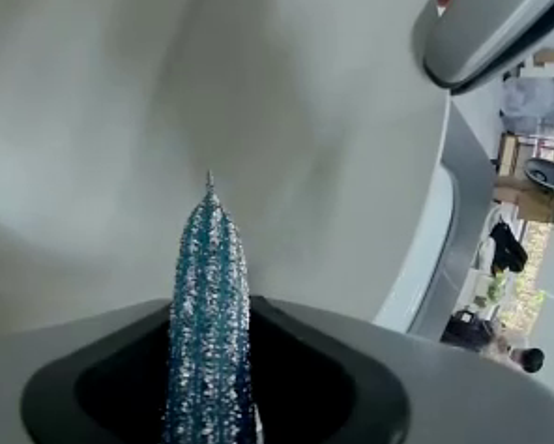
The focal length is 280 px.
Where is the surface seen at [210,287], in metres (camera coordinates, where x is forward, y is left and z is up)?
(0.086, 0.020, -0.020)

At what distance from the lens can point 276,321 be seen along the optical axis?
0.09 metres

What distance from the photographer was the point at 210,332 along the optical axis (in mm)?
78

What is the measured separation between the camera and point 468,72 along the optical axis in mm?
108

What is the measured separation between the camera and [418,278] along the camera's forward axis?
45.8 centimetres

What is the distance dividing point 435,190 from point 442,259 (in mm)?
153

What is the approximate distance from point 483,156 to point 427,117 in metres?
0.47

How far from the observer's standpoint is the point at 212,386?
0.226 ft

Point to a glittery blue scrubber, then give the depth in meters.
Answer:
(203, 240), 0.092 meters

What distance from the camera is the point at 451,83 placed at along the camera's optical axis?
0.12 metres

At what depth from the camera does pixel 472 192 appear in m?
0.48

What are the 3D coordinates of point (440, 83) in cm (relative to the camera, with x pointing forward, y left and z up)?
(11.7, -8.0, 6.1)

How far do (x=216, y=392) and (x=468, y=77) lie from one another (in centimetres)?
15.7

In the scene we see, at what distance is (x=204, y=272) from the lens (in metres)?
0.09
